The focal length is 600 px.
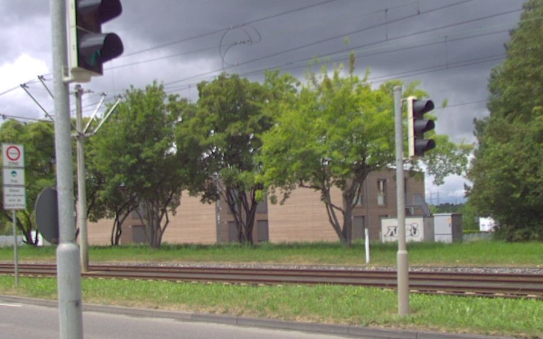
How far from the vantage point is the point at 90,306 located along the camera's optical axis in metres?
11.8

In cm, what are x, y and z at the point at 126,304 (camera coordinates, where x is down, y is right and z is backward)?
(255, -282, -1143)

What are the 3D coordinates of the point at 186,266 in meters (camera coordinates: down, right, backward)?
(3.95, -3.55, -24.86)

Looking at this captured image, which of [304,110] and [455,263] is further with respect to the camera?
[304,110]

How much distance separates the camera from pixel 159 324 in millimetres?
9656

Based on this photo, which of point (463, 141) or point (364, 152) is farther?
point (364, 152)

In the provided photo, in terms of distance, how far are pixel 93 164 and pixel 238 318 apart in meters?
23.4

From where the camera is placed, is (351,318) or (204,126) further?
(204,126)

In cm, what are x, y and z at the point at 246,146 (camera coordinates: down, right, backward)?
(-101, -119, -2807)

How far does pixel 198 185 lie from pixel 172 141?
2.41 meters

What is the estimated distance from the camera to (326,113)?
24.9 metres

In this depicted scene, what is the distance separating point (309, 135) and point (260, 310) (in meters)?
14.6

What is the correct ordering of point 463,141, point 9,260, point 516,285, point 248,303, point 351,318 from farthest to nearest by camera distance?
1. point 9,260
2. point 463,141
3. point 516,285
4. point 248,303
5. point 351,318

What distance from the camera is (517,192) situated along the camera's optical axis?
2841 cm

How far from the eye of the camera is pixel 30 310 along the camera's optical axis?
12.0m

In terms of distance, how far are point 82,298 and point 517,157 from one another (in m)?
22.3

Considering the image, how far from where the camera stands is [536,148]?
2900cm

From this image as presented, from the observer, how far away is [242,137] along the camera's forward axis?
2732 centimetres

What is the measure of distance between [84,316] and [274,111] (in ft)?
58.7

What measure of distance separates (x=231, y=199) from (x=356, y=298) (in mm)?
43103

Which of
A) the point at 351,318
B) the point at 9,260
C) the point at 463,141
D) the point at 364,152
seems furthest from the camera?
the point at 9,260

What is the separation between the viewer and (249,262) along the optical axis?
23632 millimetres

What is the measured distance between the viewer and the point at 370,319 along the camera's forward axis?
27.3 feet
